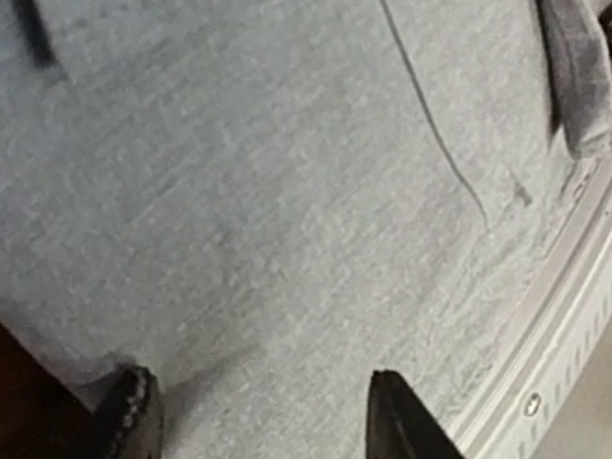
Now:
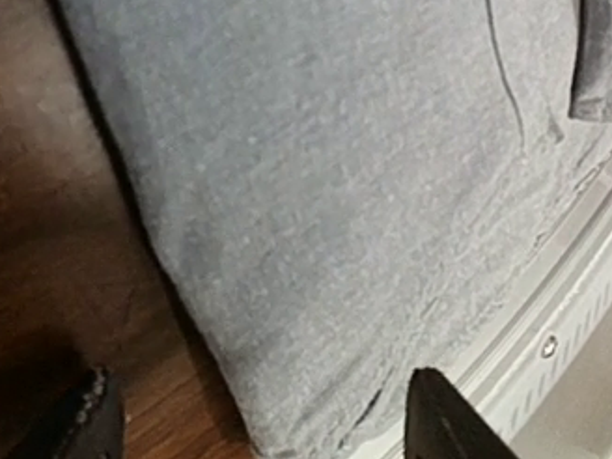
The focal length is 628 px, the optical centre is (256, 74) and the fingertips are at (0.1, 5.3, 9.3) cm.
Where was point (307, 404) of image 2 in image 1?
out of view
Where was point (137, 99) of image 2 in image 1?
[54, 344]
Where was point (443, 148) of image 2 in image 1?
[395, 259]
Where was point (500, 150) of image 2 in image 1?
[461, 237]
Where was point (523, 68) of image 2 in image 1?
[475, 149]
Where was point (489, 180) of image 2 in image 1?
[454, 268]
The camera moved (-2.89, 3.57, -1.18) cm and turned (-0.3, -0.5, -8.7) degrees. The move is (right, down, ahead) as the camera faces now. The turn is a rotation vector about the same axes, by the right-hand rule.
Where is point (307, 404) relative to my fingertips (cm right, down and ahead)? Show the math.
In image 1: out of view, so can't triangulate
Depth ~ 11.5 cm
Right of the camera ~ 1.0 cm
Down from the camera ~ 6.7 cm
Offset = (right, down, depth) - fingertips = (1.0, 6.7, 11.5) - (0.1, 5.3, 9.3) = (0.9, 1.4, 2.2) cm
Between the fingers? no
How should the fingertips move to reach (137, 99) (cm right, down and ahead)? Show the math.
In image 1: (54, 344)
Lens distortion: too large to triangulate
Depth ~ 8.7 cm
Right of the camera = (x - centre x) * depth / focal length = (137 - 256) * 8.7 / 628 = -1.6 cm
Down from the camera = (y - centre y) * depth / focal length = (99 - 74) * 8.7 / 628 = 0.3 cm
Offset = (right, down, depth) - fingertips = (-1.6, 0.3, 8.7) - (0.1, 5.3, 9.3) = (-1.7, -5.0, -0.6) cm
Between the fingers? no
